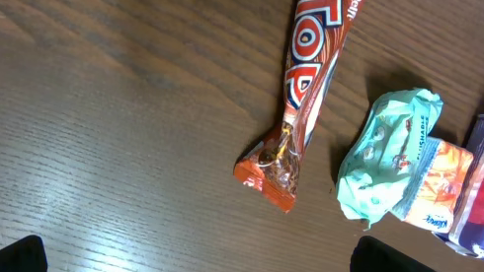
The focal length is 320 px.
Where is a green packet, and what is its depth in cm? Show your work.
Position in the image: (380, 161)
Edge pixels: (352, 219), (417, 88)
Apparent size = √((417 − 352)² + (219 − 88)²) = 146 px
Physical size ≈ 10.9 cm
Distance = focal length × physical size / apparent size = 320 × 10.9 / 146 = 23.9 cm
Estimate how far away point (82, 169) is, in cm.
23.1
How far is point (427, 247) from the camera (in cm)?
31.1
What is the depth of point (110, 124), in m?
0.228
